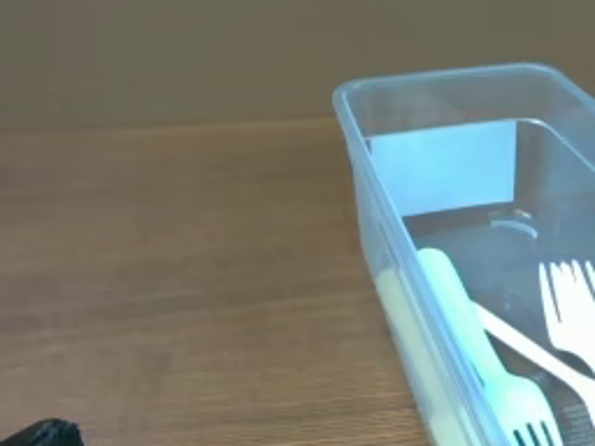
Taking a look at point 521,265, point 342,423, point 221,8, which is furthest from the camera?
point 221,8

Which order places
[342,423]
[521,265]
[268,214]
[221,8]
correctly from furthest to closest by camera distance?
[221,8], [268,214], [521,265], [342,423]

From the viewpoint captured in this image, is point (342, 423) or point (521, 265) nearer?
point (342, 423)

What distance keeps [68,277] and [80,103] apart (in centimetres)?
21.7

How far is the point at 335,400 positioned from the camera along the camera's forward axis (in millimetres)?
350

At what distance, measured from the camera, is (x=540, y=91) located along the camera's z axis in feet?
1.37

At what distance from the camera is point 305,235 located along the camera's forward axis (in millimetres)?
474

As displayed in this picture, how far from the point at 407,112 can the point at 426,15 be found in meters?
0.19

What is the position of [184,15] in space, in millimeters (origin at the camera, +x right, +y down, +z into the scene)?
(-82, -157, 590)

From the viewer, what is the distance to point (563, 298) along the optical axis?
38.3 centimetres

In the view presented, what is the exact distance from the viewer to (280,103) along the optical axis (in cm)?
62.6

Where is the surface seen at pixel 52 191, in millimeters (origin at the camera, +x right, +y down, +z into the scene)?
(-161, -22, 554)

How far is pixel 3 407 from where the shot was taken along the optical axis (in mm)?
376

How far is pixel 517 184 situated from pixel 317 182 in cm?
14.4

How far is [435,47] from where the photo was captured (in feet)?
1.94

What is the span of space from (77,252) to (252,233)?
0.10 m

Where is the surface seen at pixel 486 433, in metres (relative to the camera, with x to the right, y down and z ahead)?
(0.052, 0.057, 0.202)

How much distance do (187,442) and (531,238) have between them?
0.23m

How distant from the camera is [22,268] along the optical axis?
47.4cm

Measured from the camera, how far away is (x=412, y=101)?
421 mm

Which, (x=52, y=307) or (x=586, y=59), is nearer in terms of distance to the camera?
(x=52, y=307)

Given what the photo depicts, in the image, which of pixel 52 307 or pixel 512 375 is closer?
pixel 512 375

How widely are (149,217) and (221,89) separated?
0.15 meters
